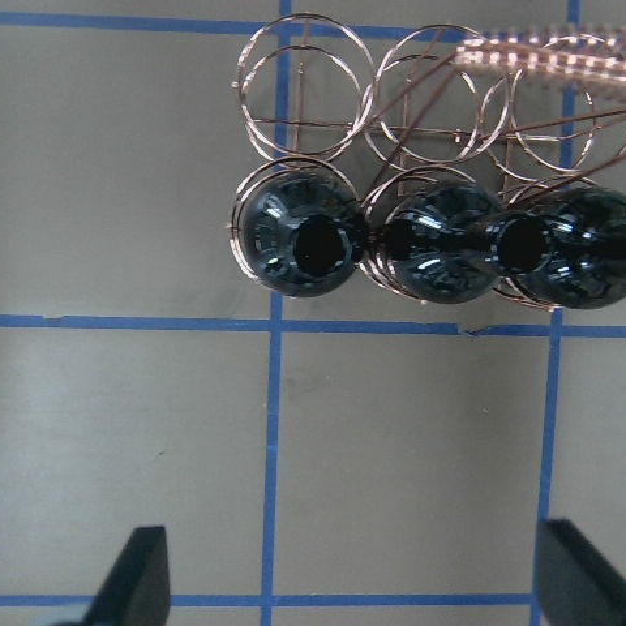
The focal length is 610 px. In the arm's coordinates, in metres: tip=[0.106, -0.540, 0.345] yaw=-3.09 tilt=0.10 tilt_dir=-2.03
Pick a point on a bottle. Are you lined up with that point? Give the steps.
Bottle: at (611, 248)
Where the gripper would land: (298, 372)
Error right in the image ≈ 0.157 m
Error up in the image ≈ 0.084 m
Image right, in the arm's axes = (cos(yaw), sin(yaw)) = (cos(-3.09), sin(-3.09)) = (-0.999, -0.052)
Image up, in the arm's axes = (-sin(yaw), cos(yaw)) = (0.052, -0.999)
Move = error right × image right + error up × image up = 0.157 × (-0.999, -0.052) + 0.084 × (0.052, -0.999) = (-0.152, -0.092) m
Target = tip + move = (0.106, -0.540) + (-0.152, -0.092) = (-0.046, -0.632) m
Distance to move = √((-0.152)² + (-0.092)²) = 0.178 m
Lined up (within 0.02 m)? 0.178 ≥ 0.02, so no
